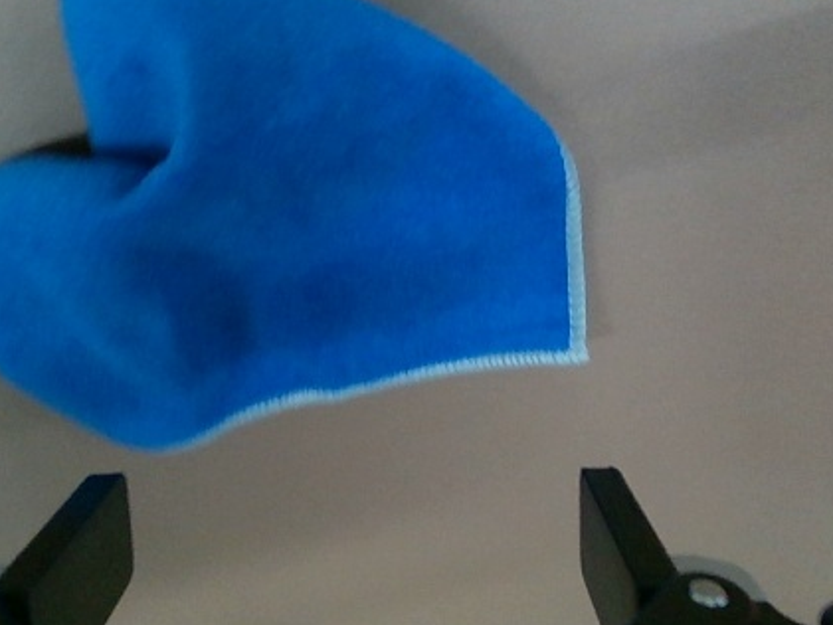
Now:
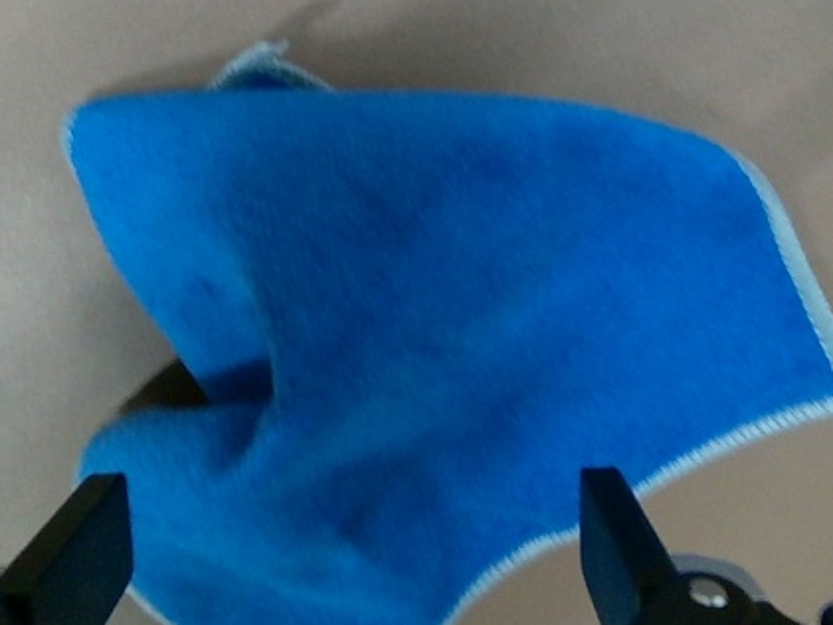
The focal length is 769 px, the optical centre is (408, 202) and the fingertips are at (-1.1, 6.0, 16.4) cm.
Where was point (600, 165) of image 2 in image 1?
[464, 106]
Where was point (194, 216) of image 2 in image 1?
[153, 11]
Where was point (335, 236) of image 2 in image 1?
[256, 65]
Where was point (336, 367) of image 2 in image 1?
[222, 156]
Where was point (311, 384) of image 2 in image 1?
[199, 161]
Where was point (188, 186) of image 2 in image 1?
out of view
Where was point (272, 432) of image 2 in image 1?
[155, 185]
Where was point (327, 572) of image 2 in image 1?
[138, 337]
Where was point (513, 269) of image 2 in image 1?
[372, 157]
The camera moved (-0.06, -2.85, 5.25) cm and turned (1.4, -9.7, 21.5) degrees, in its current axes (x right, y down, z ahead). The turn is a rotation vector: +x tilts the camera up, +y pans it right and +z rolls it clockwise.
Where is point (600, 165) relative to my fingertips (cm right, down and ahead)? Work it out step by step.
Match in image 1: (464, 106)
Lens distortion: small
Without the rotation = (464, 106) rotated by (-1.4, 9.7, -21.5) degrees = (557, 84)
Disparity in y = 84 − 165 = -81 px
Pixels from centre = 84 − 202 = -118 px
Depth = (focal length × move down − pixels from centre × move ahead) / disparity = (769 × (-2.85) − (-118) × 5.25) / (-81) = (-2191.65 − (-619.5)) / (-81) = -1572.15 / (-81) = 19.4 cm
Right of the camera = (x − centre x) × depth / focal length = (600 − 408) × 19.4 / 769 = 4.8 cm
Down from the camera = (y − centre y) × depth / focal length = (165 − 202) × 19.4 / 769 = -0.9 cm
Offset = (right, down, depth) − fingertips = (4.8, -0.9, 19.4) − (-1.1, 6.0, 16.4) = (5.9, -6.9, 3.0) cm
Between the fingers? no
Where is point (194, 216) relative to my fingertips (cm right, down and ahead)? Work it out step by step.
Match in image 1: (153, 11)
Lens distortion: small
Without the rotation = (153, 11) rotated by (-1.4, 9.7, -21.5) degrees = (244, 116)
Disparity in y = 116 − 216 = -100 px
Pixels from centre = 116 − 202 = -86 px
Depth = (focal length × move down − pixels from centre × move ahead) / disparity = (769 × (-2.85) − (-86) × 5.25) / (-100) = (-2191.65 − (-451.5)) / (-100) = -1740.15 / (-100) = 17.4 cm
Right of the camera = (x − centre x) × depth / focal length = (194 − 408) × 17.4 / 769 = -4.8 cm
Down from the camera = (y − centre y) × depth / focal length = (216 − 202) × 17.4 / 769 = 0.3 cm
Offset = (right, down, depth) − fingertips = (-4.8, 0.3, 17.4) − (-1.1, 6.0, 16.4) = (-3.7, -5.7, 1.0) cm
Between the fingers? no
